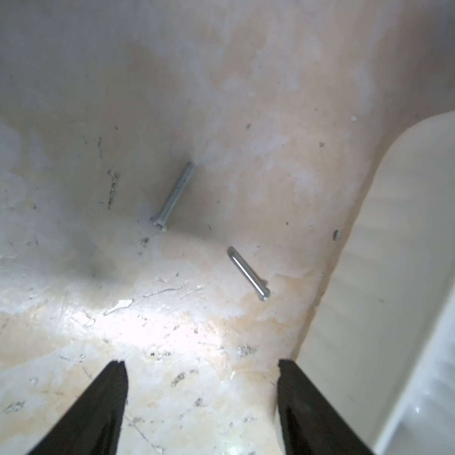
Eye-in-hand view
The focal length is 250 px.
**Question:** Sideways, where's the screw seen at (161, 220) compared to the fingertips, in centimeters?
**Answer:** Probably 2.4 cm to the left.

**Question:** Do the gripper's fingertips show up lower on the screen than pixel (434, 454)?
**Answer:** No.

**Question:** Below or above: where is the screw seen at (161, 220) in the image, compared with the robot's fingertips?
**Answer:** In the image, the screw seen at (161, 220) is above the robot's fingertips.

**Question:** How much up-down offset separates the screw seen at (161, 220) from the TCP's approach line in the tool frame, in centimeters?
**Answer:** Roughly 3.5 cm up.

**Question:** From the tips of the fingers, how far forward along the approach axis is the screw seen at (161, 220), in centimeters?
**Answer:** Close to 5.0 cm.

